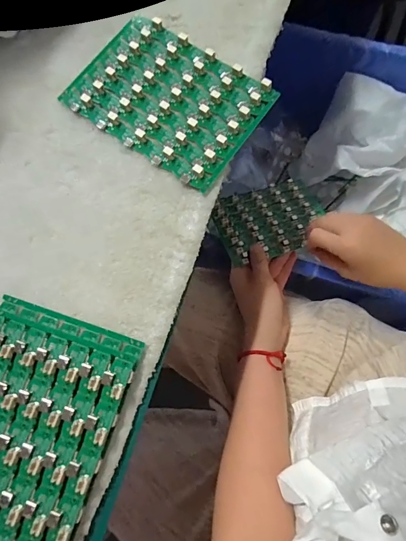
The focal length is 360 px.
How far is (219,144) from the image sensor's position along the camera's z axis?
30.2 centimetres

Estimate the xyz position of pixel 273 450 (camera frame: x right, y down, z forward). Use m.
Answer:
(0.071, 0.180, 0.362)

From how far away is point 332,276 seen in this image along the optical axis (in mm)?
495

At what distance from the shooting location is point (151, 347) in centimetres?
27.0

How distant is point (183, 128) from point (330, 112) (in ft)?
1.557

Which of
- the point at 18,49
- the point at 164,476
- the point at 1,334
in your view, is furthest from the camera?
the point at 164,476

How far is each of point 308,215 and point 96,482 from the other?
41.1cm

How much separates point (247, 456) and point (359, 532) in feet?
0.410

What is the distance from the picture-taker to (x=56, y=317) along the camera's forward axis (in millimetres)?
274

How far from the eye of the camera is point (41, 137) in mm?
322

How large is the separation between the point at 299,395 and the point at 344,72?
1.801 feet

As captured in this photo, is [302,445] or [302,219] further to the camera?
[302,219]

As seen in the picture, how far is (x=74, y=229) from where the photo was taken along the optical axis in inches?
11.76

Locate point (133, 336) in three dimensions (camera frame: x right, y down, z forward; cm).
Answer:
(-5.2, 4.9, 27.0)

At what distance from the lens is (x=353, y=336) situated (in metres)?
0.452

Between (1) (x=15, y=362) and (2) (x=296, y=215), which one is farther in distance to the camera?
(2) (x=296, y=215)

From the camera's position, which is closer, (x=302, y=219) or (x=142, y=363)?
(x=142, y=363)

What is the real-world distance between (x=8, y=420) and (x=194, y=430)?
355 millimetres

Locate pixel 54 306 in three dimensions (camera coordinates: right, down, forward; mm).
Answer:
(-113, 27, 276)

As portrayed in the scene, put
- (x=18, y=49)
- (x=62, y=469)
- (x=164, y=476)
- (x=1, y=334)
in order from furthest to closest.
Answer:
1. (x=164, y=476)
2. (x=18, y=49)
3. (x=1, y=334)
4. (x=62, y=469)

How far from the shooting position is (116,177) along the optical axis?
30.9cm

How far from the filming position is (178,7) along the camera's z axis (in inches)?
13.81

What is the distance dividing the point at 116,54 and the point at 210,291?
0.280 m
